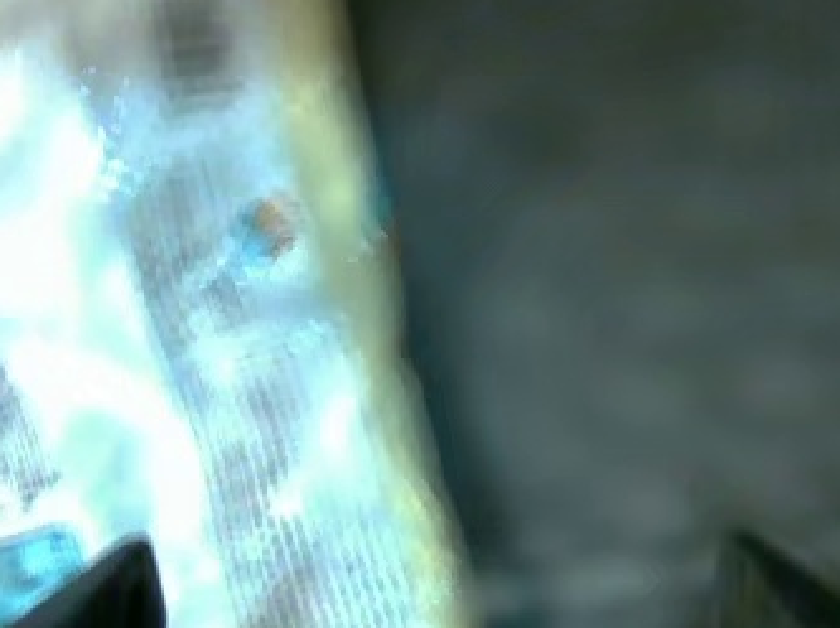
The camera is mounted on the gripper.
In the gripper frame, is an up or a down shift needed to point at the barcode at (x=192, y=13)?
up
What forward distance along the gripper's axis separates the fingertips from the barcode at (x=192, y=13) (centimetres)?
12.8
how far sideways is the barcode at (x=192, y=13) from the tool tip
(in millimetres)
left 58
